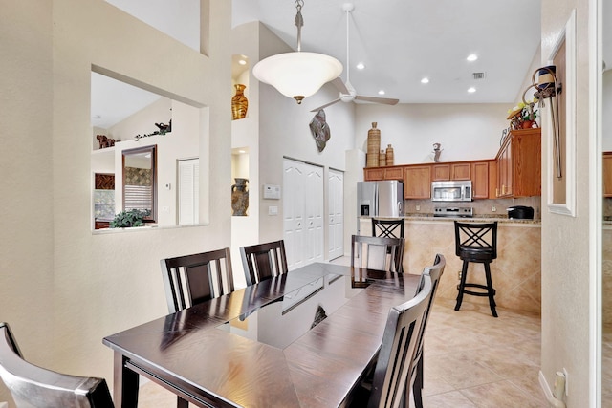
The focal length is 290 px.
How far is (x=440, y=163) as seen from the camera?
617 centimetres

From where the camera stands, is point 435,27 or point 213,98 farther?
point 435,27

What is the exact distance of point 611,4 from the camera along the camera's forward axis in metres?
0.95

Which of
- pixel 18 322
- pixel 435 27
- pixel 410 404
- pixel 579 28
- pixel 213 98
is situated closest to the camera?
pixel 579 28

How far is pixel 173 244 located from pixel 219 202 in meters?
0.57

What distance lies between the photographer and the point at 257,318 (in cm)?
133

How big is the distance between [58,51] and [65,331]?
1594 mm

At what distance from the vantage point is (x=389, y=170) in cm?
665

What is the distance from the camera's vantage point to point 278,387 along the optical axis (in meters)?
0.82

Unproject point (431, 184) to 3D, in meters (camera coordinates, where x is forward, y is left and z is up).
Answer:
(6.24, -2.66, 0.41)

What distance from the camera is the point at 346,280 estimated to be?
199 cm

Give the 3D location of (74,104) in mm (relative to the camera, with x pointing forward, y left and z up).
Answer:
(1730, 1362, 584)

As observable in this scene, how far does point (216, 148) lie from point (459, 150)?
18.2ft

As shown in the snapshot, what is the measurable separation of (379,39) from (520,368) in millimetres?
3988

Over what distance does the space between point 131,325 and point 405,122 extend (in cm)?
649

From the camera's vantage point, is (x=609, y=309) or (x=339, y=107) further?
(x=339, y=107)

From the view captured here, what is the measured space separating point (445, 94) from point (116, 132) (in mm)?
7153

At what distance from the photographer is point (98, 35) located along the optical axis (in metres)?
1.84

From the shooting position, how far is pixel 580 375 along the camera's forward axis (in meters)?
1.26

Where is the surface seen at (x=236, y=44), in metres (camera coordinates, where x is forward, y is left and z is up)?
(4.20, 0.99, 2.28)

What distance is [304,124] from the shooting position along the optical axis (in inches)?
196

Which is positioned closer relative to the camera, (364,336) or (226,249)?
(364,336)

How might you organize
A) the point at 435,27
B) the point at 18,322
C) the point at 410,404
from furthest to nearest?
the point at 435,27 > the point at 410,404 > the point at 18,322
